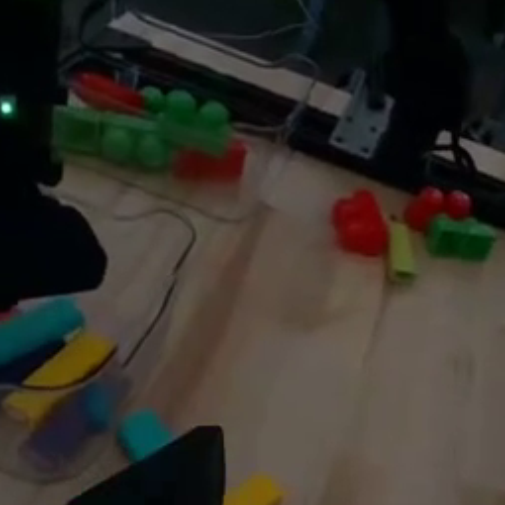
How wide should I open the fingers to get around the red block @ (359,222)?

~4.6 cm

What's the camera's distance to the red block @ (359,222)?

~61.2 cm

